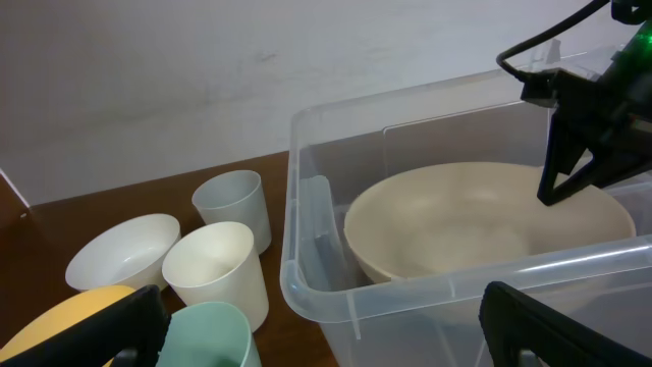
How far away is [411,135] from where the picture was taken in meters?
0.37

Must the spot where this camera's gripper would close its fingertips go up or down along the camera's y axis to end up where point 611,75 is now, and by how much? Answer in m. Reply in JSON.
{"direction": "up", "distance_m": 0.108}

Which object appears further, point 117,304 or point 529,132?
point 529,132

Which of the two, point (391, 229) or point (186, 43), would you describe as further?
point (186, 43)

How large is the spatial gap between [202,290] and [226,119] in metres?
0.41

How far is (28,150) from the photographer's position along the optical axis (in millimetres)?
612

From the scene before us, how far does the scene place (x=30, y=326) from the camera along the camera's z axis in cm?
29.2

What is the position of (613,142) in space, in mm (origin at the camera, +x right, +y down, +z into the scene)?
(196, -29, 223)

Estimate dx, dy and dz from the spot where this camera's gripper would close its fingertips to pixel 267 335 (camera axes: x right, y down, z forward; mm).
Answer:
(-53, 103, 201)

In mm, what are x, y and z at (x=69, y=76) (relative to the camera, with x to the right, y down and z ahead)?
(-435, -182, 552)

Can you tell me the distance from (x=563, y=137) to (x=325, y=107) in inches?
8.59

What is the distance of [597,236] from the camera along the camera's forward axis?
0.23 metres

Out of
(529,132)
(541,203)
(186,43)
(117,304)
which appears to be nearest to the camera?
(117,304)

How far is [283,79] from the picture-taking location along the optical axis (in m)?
0.57

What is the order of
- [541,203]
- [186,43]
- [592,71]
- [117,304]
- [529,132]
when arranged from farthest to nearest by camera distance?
[186,43], [529,132], [592,71], [541,203], [117,304]

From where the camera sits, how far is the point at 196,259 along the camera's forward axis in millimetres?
299

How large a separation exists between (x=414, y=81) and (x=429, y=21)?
0.316 ft

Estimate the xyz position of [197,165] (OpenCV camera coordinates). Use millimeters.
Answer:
(-253, -37, 642)

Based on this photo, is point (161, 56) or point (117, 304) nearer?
point (117, 304)

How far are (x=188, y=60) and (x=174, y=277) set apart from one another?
408 millimetres

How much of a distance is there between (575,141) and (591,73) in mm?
128

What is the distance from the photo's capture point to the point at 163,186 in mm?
622

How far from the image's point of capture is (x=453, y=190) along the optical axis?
1.117ft

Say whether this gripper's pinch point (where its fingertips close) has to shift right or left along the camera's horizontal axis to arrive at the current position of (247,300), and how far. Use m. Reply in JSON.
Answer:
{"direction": "left", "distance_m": 0.065}

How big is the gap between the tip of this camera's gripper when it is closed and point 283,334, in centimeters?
22.7

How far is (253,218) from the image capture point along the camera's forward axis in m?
0.35

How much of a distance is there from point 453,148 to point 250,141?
0.38 metres
